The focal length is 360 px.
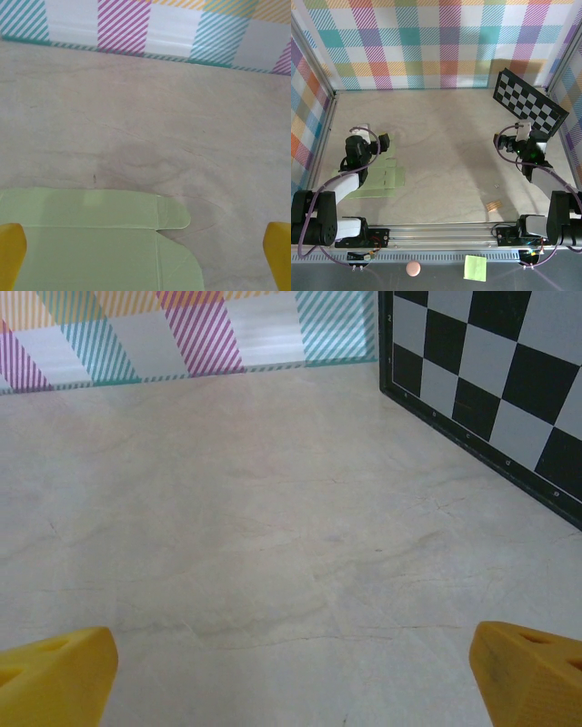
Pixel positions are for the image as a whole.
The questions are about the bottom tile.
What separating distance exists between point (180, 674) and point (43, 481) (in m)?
0.300

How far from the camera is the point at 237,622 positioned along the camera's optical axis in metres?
0.244

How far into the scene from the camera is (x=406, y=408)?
35.1 cm

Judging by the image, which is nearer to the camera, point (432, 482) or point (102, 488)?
point (432, 482)

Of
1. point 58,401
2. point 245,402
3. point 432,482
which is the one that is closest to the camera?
point 432,482

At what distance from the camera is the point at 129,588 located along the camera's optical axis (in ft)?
0.919

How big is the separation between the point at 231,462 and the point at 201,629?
170 mm

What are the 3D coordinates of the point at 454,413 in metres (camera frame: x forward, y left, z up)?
(0.296, -0.139, 0.080)

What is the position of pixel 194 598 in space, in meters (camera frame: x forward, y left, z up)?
(0.262, 0.068, -0.065)

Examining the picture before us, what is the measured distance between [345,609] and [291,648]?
0.140 ft

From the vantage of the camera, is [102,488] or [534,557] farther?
[102,488]

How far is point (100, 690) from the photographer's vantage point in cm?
8.8

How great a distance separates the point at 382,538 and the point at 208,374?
0.378 m

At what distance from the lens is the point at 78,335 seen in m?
0.506

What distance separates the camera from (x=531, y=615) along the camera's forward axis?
21.0 centimetres

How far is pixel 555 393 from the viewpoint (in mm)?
213

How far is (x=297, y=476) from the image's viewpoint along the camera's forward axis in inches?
12.77
